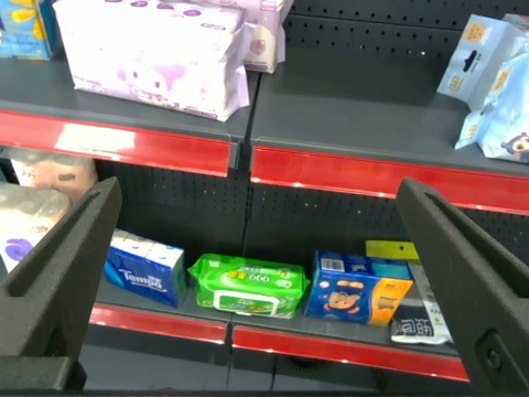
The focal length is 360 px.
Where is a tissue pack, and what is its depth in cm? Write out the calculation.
Location: (360, 287)
Endpoints: (313, 283), (405, 295)
Apparent span = sqrt((405 - 313)^2 + (295 - 283)^2) = 93 px
Real span ≈ 15.8 cm
Depth = focal length * real span / apparent span = 360 * 15.8 / 93 = 61.2 cm
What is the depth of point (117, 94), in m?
0.418
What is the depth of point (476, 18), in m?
0.439
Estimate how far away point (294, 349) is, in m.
0.664
